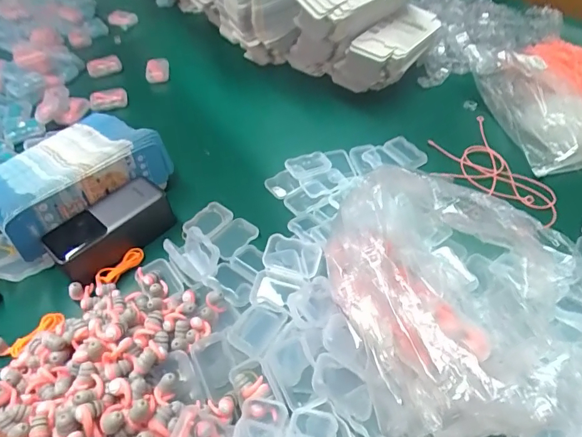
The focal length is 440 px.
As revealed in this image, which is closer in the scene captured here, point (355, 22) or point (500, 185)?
point (500, 185)

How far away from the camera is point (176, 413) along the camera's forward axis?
0.344 metres

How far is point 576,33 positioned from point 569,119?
12.40 inches

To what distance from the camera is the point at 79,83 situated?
0.783m

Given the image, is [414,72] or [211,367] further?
[414,72]

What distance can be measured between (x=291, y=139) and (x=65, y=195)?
48.2 centimetres

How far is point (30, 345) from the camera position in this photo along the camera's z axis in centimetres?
40.6

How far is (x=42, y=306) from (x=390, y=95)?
1.849ft

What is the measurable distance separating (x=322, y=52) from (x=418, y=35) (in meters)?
0.146

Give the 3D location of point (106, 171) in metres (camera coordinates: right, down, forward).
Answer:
(-0.206, -0.053, 0.492)

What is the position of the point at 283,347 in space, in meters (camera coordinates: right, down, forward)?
(-0.007, 0.111, 0.377)

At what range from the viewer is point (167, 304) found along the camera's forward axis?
0.432 m

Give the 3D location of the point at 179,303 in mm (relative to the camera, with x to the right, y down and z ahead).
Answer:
(-110, 84, 433)

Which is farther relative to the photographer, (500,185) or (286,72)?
(286,72)

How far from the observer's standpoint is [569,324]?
0.393 meters

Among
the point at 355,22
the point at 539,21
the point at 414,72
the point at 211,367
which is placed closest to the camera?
the point at 211,367

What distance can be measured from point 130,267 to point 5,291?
13.5 cm

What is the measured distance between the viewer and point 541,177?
0.539m

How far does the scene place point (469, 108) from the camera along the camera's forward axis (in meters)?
0.636

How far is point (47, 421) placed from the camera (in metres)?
0.336

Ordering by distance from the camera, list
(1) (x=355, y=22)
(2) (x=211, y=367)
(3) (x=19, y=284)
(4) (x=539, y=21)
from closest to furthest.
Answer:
1. (2) (x=211, y=367)
2. (3) (x=19, y=284)
3. (1) (x=355, y=22)
4. (4) (x=539, y=21)

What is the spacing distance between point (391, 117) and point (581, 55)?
29.0cm

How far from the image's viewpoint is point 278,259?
17.99 inches
